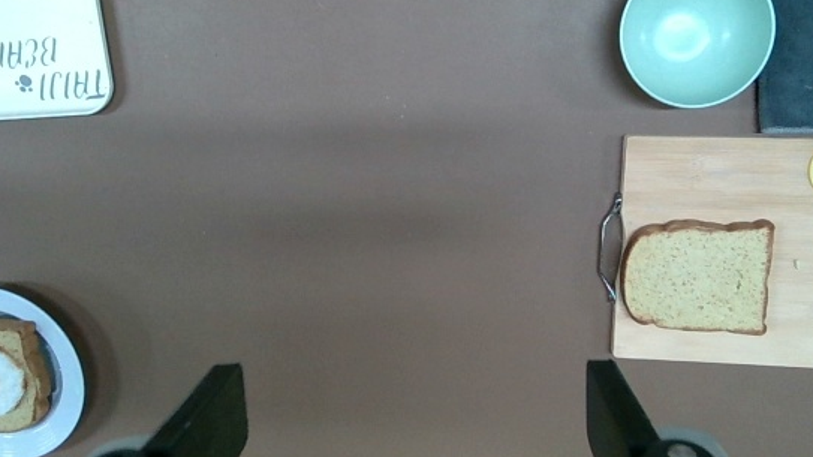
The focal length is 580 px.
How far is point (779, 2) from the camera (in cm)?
54.0
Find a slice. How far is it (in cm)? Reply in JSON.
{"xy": [693, 273], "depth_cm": 57.1}
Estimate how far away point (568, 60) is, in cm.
57.1
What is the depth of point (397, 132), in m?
0.600
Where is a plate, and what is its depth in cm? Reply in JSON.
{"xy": [38, 441], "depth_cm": 68.0}
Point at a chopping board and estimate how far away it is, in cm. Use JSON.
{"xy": [677, 179], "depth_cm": 57.3}
